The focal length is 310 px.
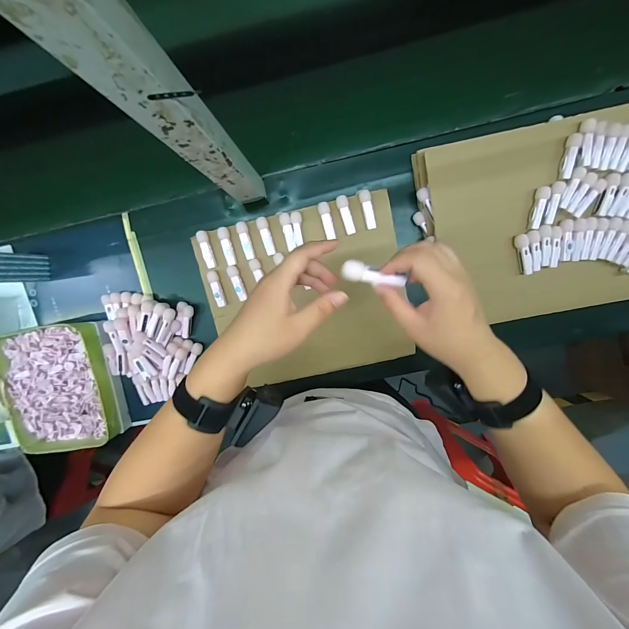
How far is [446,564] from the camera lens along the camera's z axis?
0.628 ft

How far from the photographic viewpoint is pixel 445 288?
266 millimetres

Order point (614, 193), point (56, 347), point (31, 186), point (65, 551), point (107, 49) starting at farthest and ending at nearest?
point (31, 186)
point (56, 347)
point (614, 193)
point (65, 551)
point (107, 49)

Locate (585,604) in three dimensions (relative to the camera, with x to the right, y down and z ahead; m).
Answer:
(0.154, 0.164, 0.176)

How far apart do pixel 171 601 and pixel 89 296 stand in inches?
25.28

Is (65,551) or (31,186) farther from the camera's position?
(31,186)

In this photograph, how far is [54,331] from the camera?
57.4cm

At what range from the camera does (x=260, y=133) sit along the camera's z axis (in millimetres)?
517

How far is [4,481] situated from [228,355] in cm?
99.8

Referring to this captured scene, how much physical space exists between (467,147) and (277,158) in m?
0.31

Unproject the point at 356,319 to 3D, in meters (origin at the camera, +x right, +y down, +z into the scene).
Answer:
(0.080, 0.010, 0.591)

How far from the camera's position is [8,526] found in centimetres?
79.8

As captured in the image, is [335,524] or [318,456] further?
[318,456]

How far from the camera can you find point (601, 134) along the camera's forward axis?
0.46 meters

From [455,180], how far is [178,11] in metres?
0.51

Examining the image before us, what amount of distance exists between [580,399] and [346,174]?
1.44m

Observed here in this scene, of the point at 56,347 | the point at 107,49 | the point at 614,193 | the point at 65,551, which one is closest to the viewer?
the point at 107,49

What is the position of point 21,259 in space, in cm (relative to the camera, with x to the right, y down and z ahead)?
(-50.6, -9.5, 54.3)

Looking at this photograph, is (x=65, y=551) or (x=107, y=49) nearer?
(x=107, y=49)

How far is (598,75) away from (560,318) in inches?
16.26

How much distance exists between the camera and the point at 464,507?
0.23m

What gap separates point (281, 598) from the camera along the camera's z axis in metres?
0.17

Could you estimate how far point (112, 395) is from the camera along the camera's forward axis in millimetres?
604
